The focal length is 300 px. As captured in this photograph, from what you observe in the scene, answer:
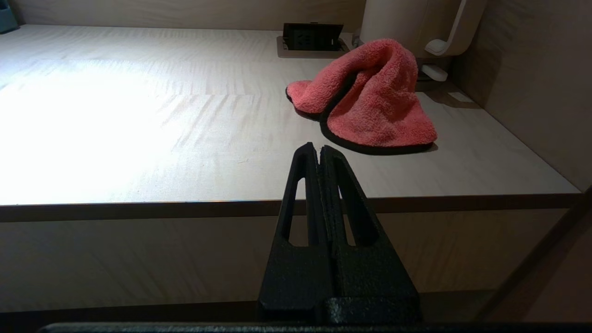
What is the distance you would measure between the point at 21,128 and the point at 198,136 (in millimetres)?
194

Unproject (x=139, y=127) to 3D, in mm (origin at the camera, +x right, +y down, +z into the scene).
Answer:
(-179, -46, 336)

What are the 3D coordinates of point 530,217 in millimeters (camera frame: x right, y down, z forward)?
(232, 49, 292)

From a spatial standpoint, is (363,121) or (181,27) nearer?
(363,121)

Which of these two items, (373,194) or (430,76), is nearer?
(373,194)

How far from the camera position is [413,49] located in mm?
401

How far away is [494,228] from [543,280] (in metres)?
0.119

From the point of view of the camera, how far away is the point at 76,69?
1.513ft

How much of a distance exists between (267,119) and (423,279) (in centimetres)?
26.6

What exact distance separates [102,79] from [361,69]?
14.76 inches

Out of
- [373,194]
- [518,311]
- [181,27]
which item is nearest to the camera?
[373,194]

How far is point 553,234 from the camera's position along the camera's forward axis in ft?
1.018

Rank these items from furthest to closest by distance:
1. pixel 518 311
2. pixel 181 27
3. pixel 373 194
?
1. pixel 181 27
2. pixel 518 311
3. pixel 373 194

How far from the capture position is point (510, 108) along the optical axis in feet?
1.182

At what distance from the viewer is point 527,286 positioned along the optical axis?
0.362 m

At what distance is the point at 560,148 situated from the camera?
0.299 m

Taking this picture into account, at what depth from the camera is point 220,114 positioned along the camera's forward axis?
36.6 centimetres

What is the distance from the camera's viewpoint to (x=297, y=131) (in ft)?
1.120

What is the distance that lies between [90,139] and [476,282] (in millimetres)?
479

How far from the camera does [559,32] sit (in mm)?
297

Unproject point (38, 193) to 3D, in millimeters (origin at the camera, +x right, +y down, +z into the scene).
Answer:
(-219, 21, 249)

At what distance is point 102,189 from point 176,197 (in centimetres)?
6.7
